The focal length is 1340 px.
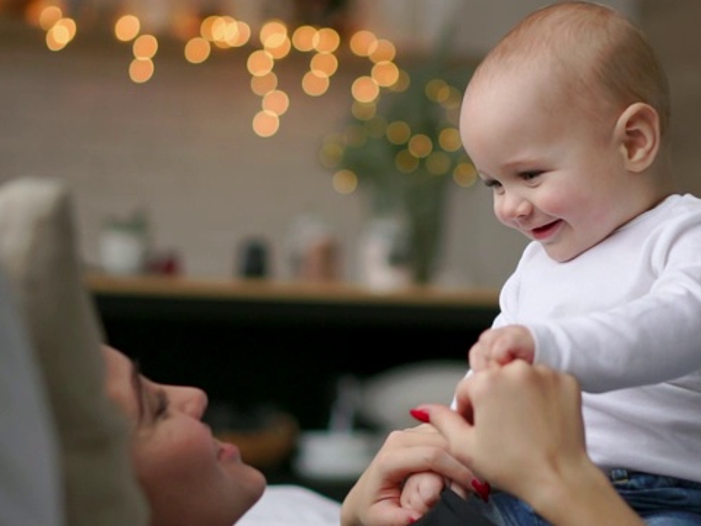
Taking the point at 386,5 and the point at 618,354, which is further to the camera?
the point at 386,5

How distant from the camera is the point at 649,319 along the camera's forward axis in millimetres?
834

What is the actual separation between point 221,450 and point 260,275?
11.5 feet

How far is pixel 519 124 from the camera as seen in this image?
0.94m

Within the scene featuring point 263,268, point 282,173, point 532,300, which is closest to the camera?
point 532,300

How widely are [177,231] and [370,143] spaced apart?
3.33 feet

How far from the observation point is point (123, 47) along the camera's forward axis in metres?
5.21

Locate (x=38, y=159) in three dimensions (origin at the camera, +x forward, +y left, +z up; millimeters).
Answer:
(5174, 1192, 394)

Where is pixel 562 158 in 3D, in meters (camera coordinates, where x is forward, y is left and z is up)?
(0.94, -0.15, 0.07)

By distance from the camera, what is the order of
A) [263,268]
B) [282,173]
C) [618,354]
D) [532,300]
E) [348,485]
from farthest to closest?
[282,173] → [263,268] → [348,485] → [532,300] → [618,354]

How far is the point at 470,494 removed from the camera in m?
0.98

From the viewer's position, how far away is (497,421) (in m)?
0.79

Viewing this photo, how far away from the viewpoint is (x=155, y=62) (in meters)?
5.30

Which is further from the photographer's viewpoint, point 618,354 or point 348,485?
point 348,485

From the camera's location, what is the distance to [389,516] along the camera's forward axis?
0.97 m

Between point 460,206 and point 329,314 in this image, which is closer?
point 329,314

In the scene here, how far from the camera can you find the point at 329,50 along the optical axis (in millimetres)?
5377

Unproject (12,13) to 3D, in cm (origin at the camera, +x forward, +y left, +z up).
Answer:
(502, 125, 92)

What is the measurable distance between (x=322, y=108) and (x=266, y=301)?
1433 mm

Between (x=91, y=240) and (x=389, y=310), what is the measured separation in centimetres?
144

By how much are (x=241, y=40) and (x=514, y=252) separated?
1.43m

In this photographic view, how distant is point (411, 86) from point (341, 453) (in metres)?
1.45

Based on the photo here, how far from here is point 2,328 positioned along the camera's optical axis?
56 centimetres
